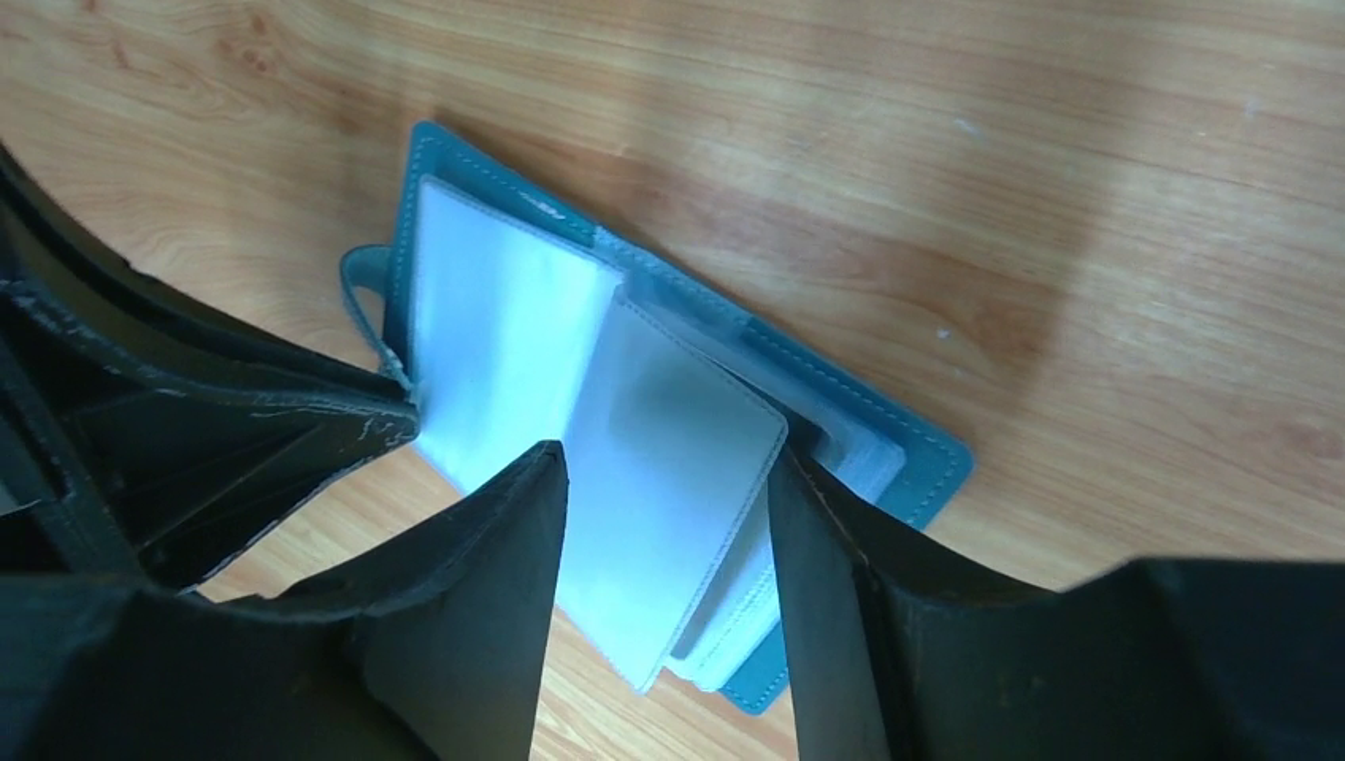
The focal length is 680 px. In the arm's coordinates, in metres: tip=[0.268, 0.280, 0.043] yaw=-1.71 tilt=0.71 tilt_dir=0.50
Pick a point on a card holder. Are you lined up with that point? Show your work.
Card holder: pixel (619, 292)
Going straight down, the gripper lands at: (670, 434)
Gap right in the image ≈ -0.015 m
Gap up in the image ≈ 0.032 m
Image right, in the arm's axes = (cos(yaw), sin(yaw)) = (cos(-1.71), sin(-1.71)) = (-0.139, -0.990)
Image up, in the arm's axes = (-sin(yaw), cos(yaw)) = (0.990, -0.139)
Move = gap right * image right + gap up * image up = -0.015 * (-0.139, -0.990) + 0.032 * (0.990, -0.139) = (0.034, 0.010) m
New position = tip + move = (0.268, 0.280) + (0.034, 0.010) = (0.302, 0.290) m
Distance to move = sqrt(0.034^2 + 0.010^2) = 0.035 m
Lined up (within 0.02 m)? 0.035 >= 0.02, so no
